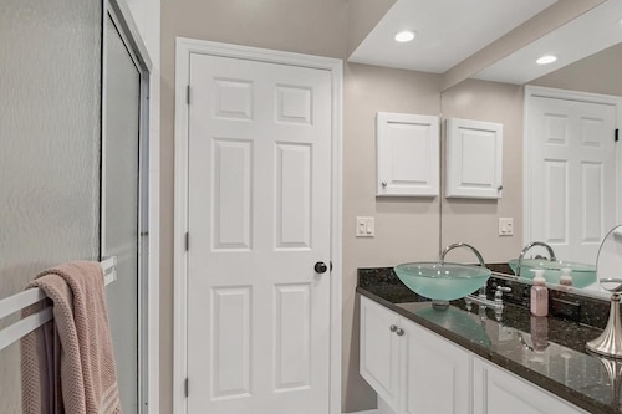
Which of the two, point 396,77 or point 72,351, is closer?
point 72,351

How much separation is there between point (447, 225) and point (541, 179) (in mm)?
661

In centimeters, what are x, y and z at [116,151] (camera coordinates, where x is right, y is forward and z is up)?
(-75, 143, 21)

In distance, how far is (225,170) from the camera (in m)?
2.00

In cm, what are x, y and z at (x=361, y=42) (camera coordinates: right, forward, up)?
(28, 200, 89)

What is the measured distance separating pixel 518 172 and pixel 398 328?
3.21ft

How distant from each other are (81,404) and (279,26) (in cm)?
203

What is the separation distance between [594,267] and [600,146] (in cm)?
47

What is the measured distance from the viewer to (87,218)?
107cm

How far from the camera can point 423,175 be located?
2267mm

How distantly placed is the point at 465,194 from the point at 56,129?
6.51 ft

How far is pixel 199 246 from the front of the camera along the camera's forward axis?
196 cm

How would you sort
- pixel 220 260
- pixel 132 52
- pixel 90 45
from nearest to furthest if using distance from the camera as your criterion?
pixel 90 45
pixel 132 52
pixel 220 260

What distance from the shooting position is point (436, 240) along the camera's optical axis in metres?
2.29

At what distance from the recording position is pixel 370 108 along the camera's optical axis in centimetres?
223

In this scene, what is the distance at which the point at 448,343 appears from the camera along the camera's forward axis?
1343mm

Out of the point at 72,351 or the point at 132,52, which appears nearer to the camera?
the point at 72,351

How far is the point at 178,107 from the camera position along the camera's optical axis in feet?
6.39

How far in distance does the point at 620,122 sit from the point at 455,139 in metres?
0.91

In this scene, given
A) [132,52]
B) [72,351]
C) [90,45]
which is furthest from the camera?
[132,52]

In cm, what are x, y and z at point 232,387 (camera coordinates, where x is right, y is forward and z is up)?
(-43, 197, -98)

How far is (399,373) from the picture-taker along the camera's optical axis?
5.54ft

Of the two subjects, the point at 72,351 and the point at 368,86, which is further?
the point at 368,86
